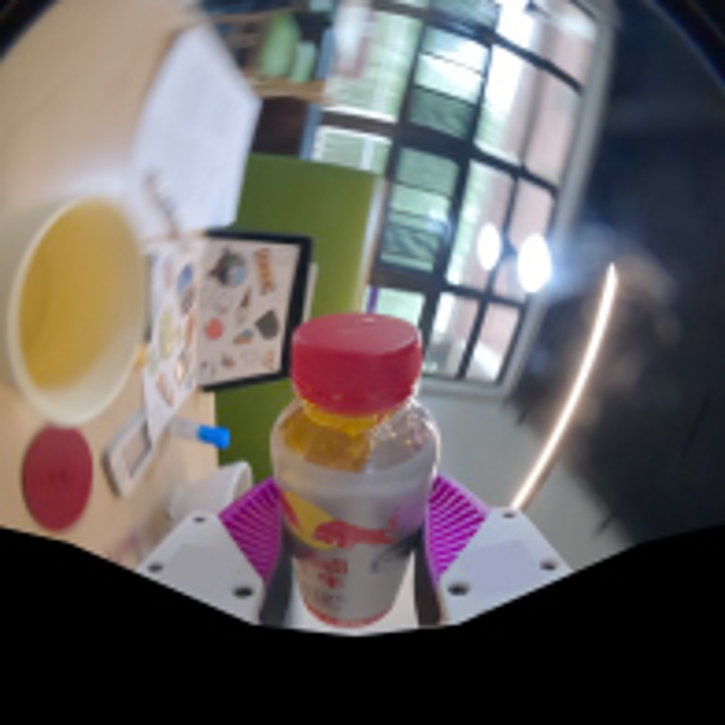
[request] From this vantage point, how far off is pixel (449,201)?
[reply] Approximately 8.2 feet.
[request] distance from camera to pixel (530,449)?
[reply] Approximately 7.9 feet.
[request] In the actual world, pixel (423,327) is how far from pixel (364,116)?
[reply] Somewhere around 6.7 feet.
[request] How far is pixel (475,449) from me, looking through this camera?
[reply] 7.8 feet, roughly.
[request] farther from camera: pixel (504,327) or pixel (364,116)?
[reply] That would be pixel (504,327).
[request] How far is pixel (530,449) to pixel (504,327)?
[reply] My estimate is 4.3 feet.
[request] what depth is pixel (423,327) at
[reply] The camera is 10.2 feet from pixel (423,327).
